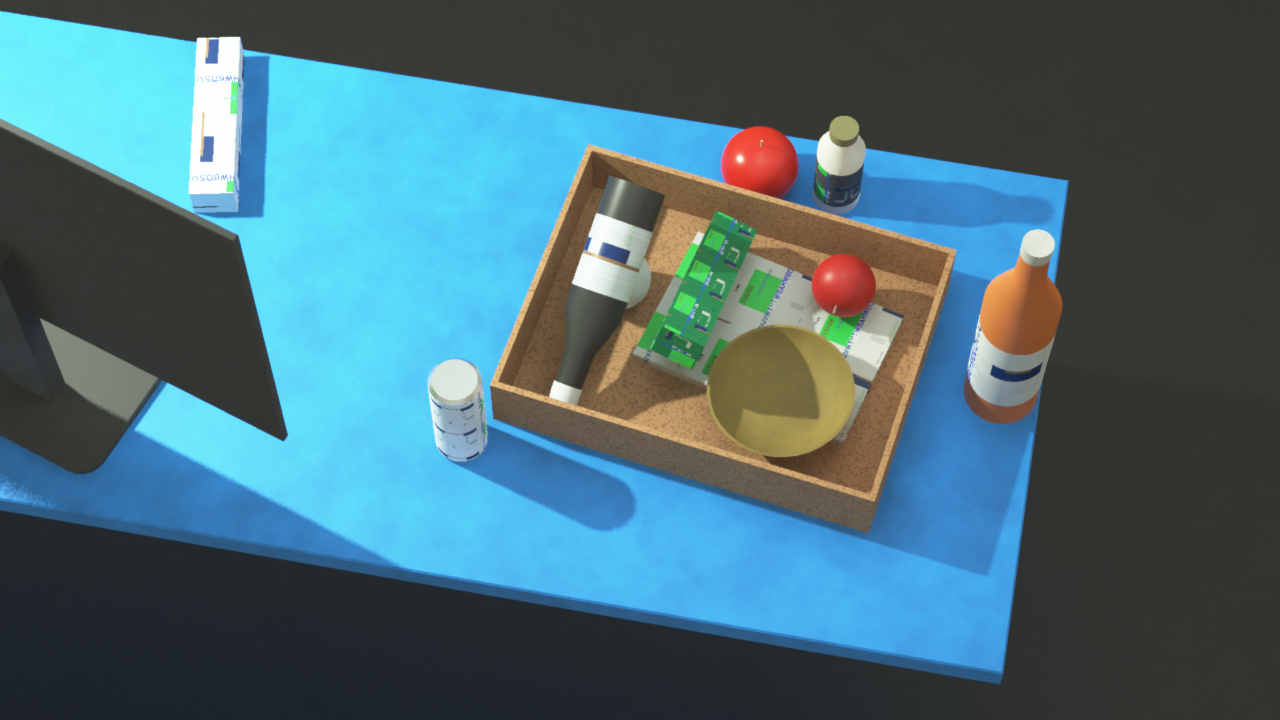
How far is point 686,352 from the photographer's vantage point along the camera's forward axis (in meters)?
2.75

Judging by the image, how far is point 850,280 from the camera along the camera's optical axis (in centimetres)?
280.6

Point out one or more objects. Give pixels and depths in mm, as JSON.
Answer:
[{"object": "bowl", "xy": [780, 390], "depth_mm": 2812}]

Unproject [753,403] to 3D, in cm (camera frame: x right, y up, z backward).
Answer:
(11.6, -4.4, -280.7)

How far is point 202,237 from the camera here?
2334mm

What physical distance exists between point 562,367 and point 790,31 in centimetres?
116.3

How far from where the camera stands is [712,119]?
3.75 meters

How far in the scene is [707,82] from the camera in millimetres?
3773

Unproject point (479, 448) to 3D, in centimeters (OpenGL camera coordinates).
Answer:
(-16.2, -8.9, -278.1)

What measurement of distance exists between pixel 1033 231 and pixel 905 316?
12.59 inches

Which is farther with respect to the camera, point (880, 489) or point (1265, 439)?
point (1265, 439)

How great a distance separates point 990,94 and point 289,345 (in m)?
1.29

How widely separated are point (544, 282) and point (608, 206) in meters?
0.12

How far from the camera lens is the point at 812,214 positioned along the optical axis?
112.05 inches

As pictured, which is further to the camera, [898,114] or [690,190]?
[898,114]

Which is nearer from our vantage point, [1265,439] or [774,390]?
[774,390]

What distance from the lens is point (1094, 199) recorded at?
3.69m

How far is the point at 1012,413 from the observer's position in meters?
2.80
